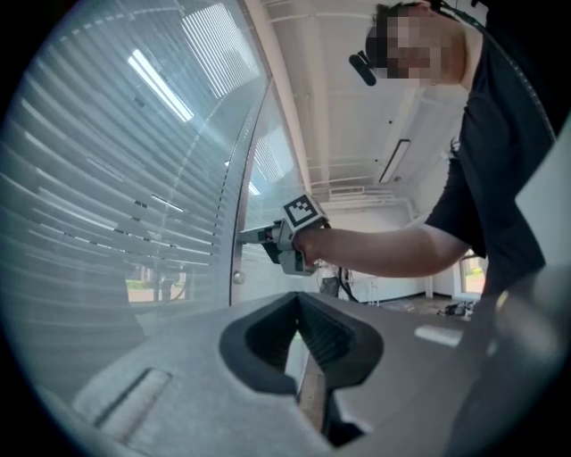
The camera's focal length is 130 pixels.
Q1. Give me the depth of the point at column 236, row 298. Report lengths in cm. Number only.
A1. 28.8

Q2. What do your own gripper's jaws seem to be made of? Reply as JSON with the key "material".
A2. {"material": "rubber or flexible plastic"}

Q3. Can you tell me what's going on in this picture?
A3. A person in a dark short-sleeved top is reaching out with a handheld gripper bearing a black-and-white marker toward the edge of a shiny, reflective panel in a bright room.

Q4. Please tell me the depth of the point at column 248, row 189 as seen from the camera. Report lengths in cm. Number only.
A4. 38.7

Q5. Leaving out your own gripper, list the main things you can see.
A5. Person, handheld gripper, square marker, reflective panel, ceiling lights

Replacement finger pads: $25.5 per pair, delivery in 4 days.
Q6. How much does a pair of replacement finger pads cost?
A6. A pair of replacement finger pads costs $25.5.

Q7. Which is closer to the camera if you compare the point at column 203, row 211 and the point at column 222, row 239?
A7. point at column 203, row 211

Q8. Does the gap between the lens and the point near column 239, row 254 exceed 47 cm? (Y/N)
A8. N

